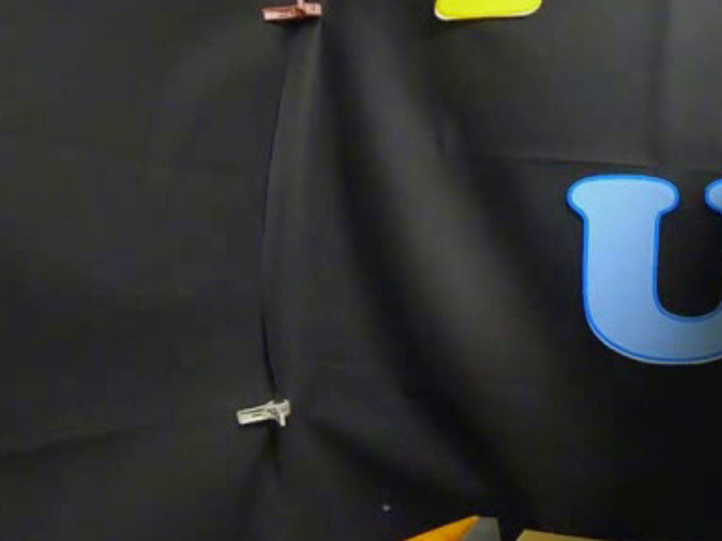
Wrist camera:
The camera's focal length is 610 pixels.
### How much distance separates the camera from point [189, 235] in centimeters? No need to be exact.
about 85 centimeters

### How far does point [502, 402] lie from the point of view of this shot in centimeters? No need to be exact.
about 86 centimeters

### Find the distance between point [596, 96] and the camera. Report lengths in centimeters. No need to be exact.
about 77 centimeters

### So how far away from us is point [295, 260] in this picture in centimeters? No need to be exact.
about 98 centimeters

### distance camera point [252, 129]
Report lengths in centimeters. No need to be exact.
about 94 centimeters

